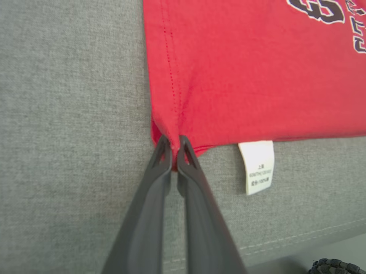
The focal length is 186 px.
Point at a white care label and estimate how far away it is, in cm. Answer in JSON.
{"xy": [256, 165], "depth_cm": 10.9}
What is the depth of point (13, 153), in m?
0.082
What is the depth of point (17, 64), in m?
0.090
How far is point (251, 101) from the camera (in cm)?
12.3
